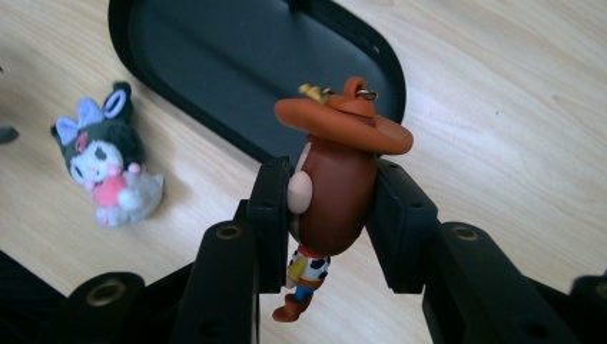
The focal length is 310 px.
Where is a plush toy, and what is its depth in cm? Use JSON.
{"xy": [98, 139], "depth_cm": 26.6}
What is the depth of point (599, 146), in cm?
28.1
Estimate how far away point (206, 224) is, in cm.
30.9
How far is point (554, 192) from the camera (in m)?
0.284
